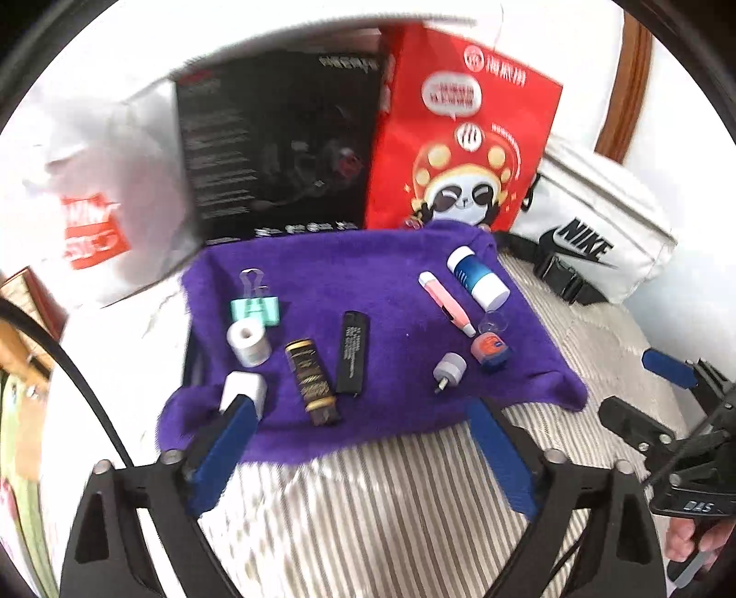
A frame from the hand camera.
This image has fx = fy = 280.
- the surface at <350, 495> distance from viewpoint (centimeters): 17.7
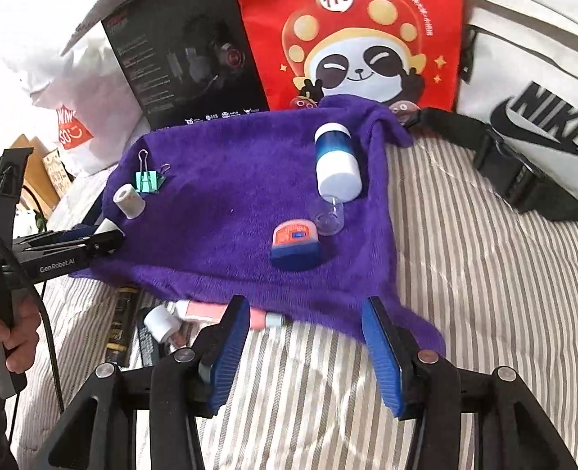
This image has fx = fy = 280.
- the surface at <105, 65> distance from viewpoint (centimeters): 29.0
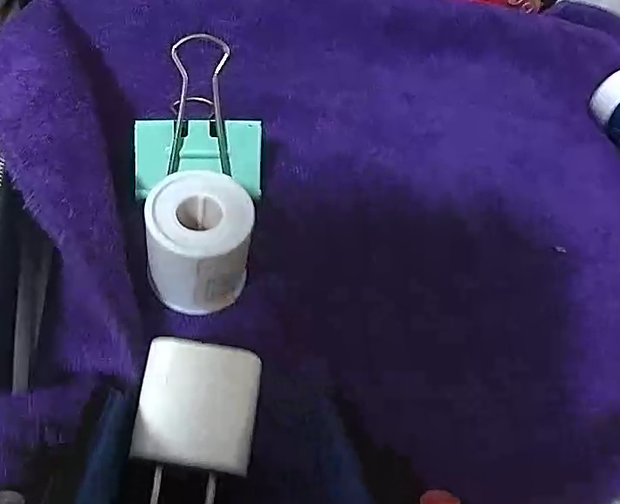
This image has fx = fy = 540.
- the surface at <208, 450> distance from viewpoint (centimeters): 10.7
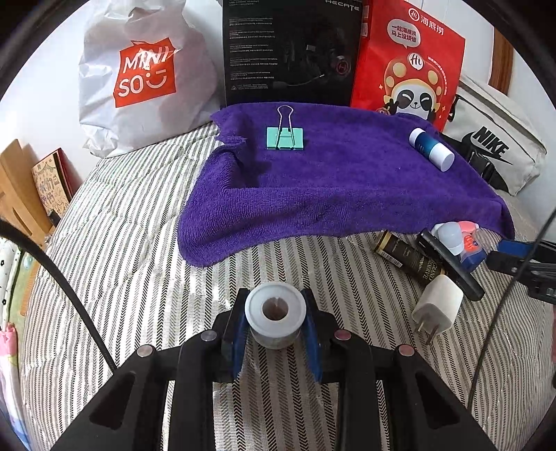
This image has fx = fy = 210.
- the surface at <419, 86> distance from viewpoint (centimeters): 23.5
